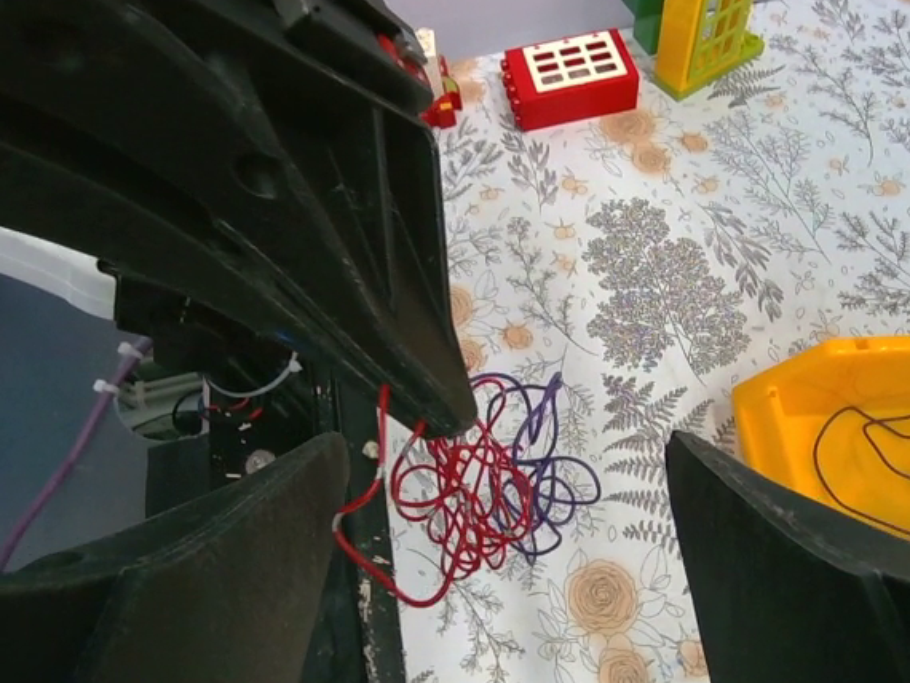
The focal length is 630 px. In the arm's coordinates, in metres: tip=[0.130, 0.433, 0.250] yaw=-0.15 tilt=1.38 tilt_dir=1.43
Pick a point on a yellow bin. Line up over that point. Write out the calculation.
Yellow bin: at (906, 374)
Where the gripper would land: (538, 598)
Gap right in the picture: about 0.205 m
Gap up in the picture: about 0.105 m
Picture right, in the arm's axes = (cos(yaw), sin(yaw)) = (cos(-0.15), sin(-0.15)) = (0.989, -0.149)
Picture up, in the arm's axes = (-sin(yaw), cos(yaw)) = (0.149, 0.989)
Move = gap right * picture right + gap up * picture up = 0.205 * (0.989, -0.149) + 0.105 * (0.149, 0.989) = (0.218, 0.073) m
Target = tip + move = (0.130, 0.433) + (0.218, 0.073) = (0.348, 0.506) m
Distance to move = sqrt(0.218^2 + 0.073^2) = 0.230 m
Lined up already (within 0.02 m)? 0.230 >= 0.02, so no
